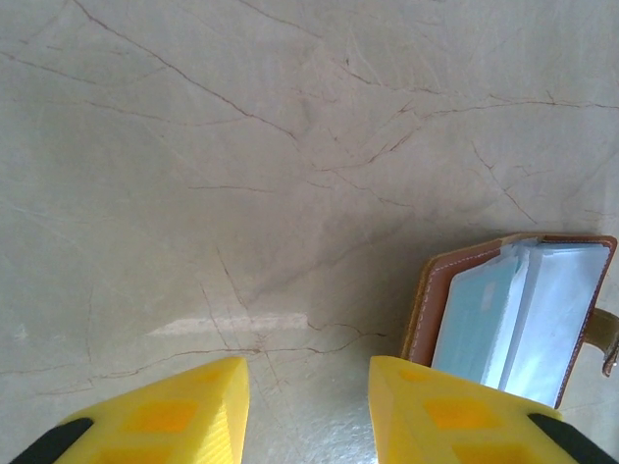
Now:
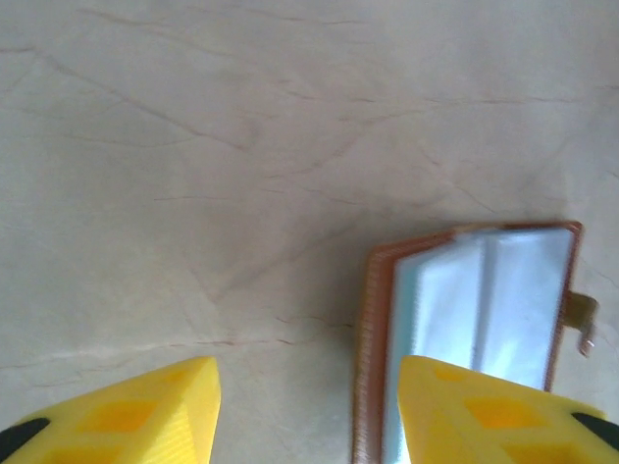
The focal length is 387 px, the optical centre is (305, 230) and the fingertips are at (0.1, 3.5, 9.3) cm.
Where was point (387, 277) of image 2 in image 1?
[439, 288]
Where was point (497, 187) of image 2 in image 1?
[542, 196]
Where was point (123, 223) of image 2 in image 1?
[152, 213]
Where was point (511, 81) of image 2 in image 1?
[574, 83]
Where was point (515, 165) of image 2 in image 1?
[563, 174]
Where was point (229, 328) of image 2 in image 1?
[257, 334]
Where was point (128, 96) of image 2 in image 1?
[172, 62]
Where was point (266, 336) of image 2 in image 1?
[295, 343]
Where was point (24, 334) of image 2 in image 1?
[31, 336]
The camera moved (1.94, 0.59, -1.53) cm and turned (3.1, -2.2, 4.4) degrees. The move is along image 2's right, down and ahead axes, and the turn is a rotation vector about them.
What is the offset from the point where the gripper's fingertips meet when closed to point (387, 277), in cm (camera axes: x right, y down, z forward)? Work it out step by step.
Match in image 1: (439, 288)
Lens distortion: small
Corrected for the turn = (439, 288) rotated by (-3.1, 2.2, -4.4) degrees = (462, 299)
Shift in x = 462 − 387 = 75 px
Pixels from centre = 462 − 305 = 157 px
Depth = (focal length × move right − pixels from centre × move ahead) ÷ shift = (387 × 1.94 − 157 × (-1.53)) ÷ 75 = (750.78 − (-240.21)) ÷ 75 = 990.99 ÷ 75 = 13.2 cm
Right of the camera = (x − centre x) × depth ÷ focal length = (387 − 305) × 13.2 ÷ 387 = 2.8 cm
Down from the camera = (y − centre y) × depth ÷ focal length = (277 − 230) × 13.2 ÷ 387 = 1.6 cm
Offset = (right, down, depth) − fingertips = (2.8, 1.6, 13.2) − (0.1, 3.5, 9.3) = (2.7, -1.9, 3.9) cm
Between the fingers? no
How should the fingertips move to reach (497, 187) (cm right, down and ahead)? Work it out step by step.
Match in image 1: (542, 196)
Lens distortion: small
Corrected for the turn = (542, 196) rotated by (-3.1, 2.2, -4.4) degrees = (559, 197)
Shift in x = 559 − 497 = 62 px
Pixels from centre = 559 − 305 = 254 px
Depth = (focal length × move right − pixels from centre × move ahead) ÷ shift = (387 × 1.94 − 254 × (-1.53)) ÷ 62 = (750.78 − (-388.62)) ÷ 62 = 1139.4 ÷ 62 = 18.4 cm
Right of the camera = (x − centre x) × depth ÷ focal length = (497 − 305) × 18.4 ÷ 387 = 9.1 cm
Down from the camera = (y − centre y) × depth ÷ focal length = (187 − 230) × 18.4 ÷ 387 = -2.0 cm
Offset = (right, down, depth) − fingertips = (9.1, -2.0, 18.4) − (0.1, 3.5, 9.3) = (9.0, -5.5, 9.1) cm
Between the fingers? no
